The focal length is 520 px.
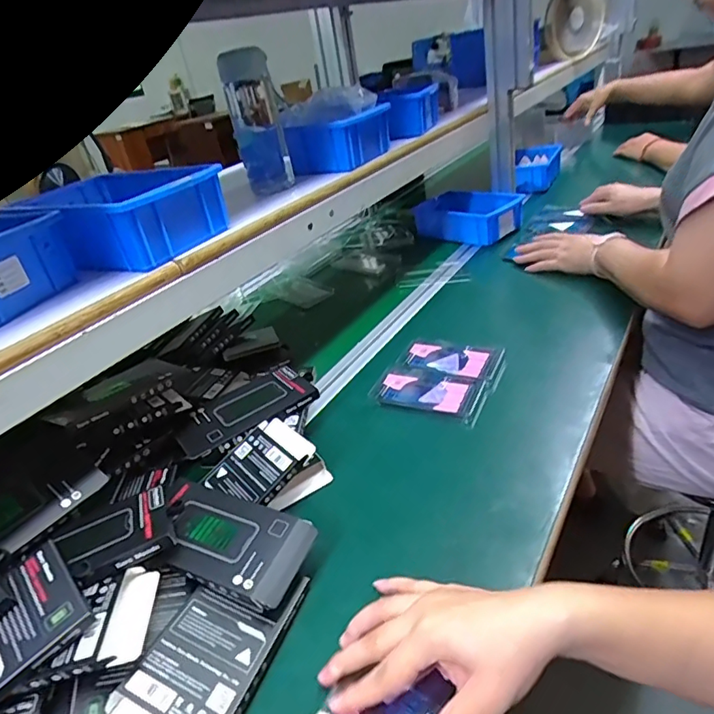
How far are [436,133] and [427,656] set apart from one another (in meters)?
0.74

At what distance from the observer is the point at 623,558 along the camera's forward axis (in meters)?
1.07

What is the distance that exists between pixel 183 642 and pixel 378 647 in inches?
5.69

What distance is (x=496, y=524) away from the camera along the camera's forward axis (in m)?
0.47

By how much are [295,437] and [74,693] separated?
26.1 centimetres

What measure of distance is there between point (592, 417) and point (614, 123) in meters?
1.55

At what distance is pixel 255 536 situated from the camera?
439mm

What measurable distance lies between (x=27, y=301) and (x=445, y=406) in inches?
16.62

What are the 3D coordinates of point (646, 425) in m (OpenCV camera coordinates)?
(0.406, 0.096, 0.733)

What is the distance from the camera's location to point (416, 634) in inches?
13.24

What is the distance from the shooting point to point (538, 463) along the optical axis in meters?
0.53

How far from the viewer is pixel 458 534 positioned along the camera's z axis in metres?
0.47

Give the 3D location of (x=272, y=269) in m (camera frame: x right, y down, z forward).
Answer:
(-0.166, -0.172, 1.029)

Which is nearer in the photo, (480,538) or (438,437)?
(480,538)

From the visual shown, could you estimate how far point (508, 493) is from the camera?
50.2 centimetres

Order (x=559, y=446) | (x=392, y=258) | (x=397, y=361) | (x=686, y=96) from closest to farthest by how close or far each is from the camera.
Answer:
1. (x=559, y=446)
2. (x=397, y=361)
3. (x=392, y=258)
4. (x=686, y=96)

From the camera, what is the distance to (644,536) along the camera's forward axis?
118.4 centimetres

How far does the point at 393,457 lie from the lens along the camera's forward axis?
1.789 ft

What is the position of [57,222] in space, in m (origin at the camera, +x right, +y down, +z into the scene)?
(-0.259, -0.116, 0.451)

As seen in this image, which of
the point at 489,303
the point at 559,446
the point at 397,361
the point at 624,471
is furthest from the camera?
the point at 489,303

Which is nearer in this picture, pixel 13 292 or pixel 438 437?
pixel 13 292

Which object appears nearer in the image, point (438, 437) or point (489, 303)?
point (438, 437)

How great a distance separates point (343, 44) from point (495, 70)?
34.2cm
